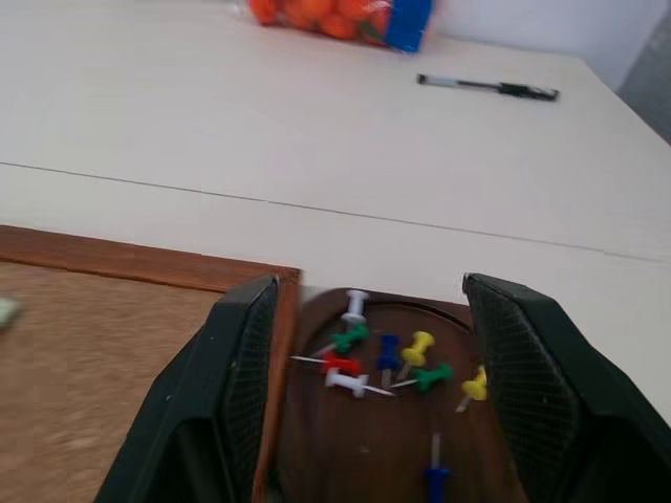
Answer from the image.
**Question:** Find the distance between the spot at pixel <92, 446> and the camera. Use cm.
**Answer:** 12.5

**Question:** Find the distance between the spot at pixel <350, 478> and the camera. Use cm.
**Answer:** 13.2

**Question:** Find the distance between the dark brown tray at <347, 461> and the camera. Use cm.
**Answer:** 13.6

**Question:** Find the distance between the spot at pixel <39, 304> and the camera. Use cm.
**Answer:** 16.0

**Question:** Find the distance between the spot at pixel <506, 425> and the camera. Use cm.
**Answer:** 8.0

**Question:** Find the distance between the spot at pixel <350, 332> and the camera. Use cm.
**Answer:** 17.2

